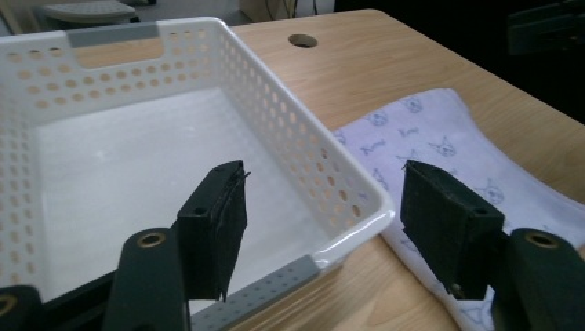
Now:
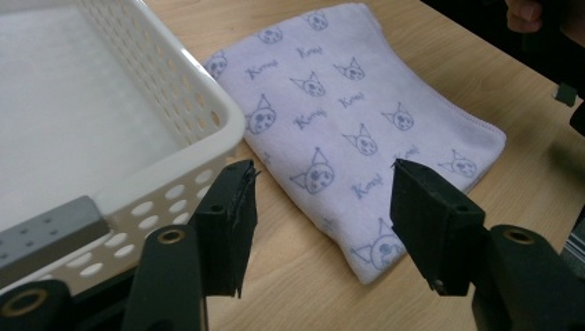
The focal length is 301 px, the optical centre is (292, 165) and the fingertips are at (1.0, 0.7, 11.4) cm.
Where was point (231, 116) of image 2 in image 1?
[384, 199]
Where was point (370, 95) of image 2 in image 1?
[462, 171]
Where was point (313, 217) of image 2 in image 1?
[423, 277]
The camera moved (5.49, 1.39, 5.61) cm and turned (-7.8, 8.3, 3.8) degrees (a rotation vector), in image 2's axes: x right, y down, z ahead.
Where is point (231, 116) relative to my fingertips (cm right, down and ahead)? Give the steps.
Match in image 1: (384, 199)
Lens distortion: small
Corrected for the turn = (384, 199) rotated by (7.8, -8.3, -3.8) degrees = (338, 153)
Shift in x = 338 - 231 = 107 px
Pixels from centre = 338 - 292 = 46 px
Depth = (focal length * move right - pixels from centre * move ahead) / shift = (301 * 5.49 - 46 * 5.61) / 107 = (1652.49 - 258.06) / 107 = 1394.43 / 107 = 13.0 cm
Right of the camera = (x - centre x) * depth / focal length = (231 - 292) * 13.0 / 301 = -2.6 cm
Down from the camera = (y - centre y) * depth / focal length = (116 - 165) * 13.0 / 301 = -2.1 cm
Offset = (right, down, depth) - fingertips = (-2.6, -2.1, 13.0) - (1.0, 0.7, 11.4) = (-3.6, -2.8, 1.6) cm
Would closing now pinch that exact spot? no
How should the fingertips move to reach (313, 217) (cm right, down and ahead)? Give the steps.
Match in image 1: (423, 277)
Lens distortion: small
Corrected for the turn = (423, 277) rotated by (7.8, -8.3, -3.8) degrees = (375, 221)
Shift in x = 375 - 313 = 62 px
Pixels from centre = 375 - 292 = 83 px
Depth = (focal length * move right - pixels from centre * move ahead) / shift = (301 * 5.49 - 83 * 5.61) / 62 = (1652.49 - 465.63) / 62 = 1186.86 / 62 = 19.1 cm
Right of the camera = (x - centre x) * depth / focal length = (313 - 292) * 19.1 / 301 = 1.3 cm
Down from the camera = (y - centre y) * depth / focal length = (217 - 165) * 19.1 / 301 = 3.3 cm
Offset = (right, down, depth) - fingertips = (1.3, 3.3, 19.1) - (1.0, 0.7, 11.4) = (0.3, 2.6, 7.7) cm
Would closing now pinch that exact spot? no
